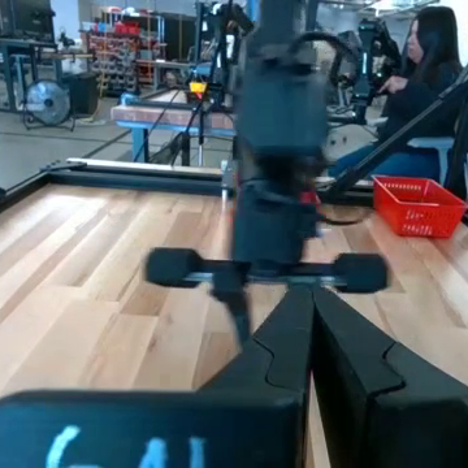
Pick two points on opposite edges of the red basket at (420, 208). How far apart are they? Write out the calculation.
True size ≈ 14.2 cm
Edge pixels: (374, 205), (465, 209)
Apparent size = √((465 − 374)² + (209 − 205)²) = 91 px
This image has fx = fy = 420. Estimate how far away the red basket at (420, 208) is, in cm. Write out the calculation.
Distance = focal length × true size / apparent size = 420 × 14.2 / 91 = 65.5 cm
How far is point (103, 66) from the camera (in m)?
4.032
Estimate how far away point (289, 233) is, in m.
0.279
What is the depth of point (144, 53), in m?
3.970
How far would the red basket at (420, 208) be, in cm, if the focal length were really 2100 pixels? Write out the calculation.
Distance = focal length × true size / apparent size = 2100 × 14.2 / 91 = 327.7 cm
